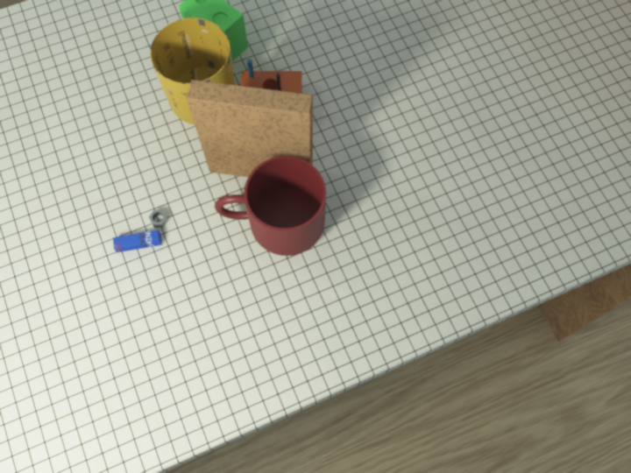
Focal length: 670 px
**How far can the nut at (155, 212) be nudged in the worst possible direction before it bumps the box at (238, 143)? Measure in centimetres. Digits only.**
7.5

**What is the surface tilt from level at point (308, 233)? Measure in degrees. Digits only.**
90

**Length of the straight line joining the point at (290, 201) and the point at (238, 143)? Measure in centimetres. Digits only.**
10.5

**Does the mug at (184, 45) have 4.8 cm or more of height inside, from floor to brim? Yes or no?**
Yes

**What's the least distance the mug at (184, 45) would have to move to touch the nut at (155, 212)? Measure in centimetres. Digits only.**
10.1

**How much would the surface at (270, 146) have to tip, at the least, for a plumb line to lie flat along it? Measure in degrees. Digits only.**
0

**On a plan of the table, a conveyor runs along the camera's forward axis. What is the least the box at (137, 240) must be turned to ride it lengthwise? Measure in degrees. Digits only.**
78

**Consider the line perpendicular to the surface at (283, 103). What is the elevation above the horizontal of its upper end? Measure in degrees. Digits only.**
90

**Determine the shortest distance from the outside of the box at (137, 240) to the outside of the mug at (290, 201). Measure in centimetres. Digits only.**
7.5

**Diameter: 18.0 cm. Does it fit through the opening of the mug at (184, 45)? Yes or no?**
No

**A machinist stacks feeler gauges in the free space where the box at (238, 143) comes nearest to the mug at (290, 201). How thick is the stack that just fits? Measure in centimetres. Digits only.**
0.5

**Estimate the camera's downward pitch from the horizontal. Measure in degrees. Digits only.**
69

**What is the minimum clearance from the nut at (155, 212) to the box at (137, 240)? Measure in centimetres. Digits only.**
0.8

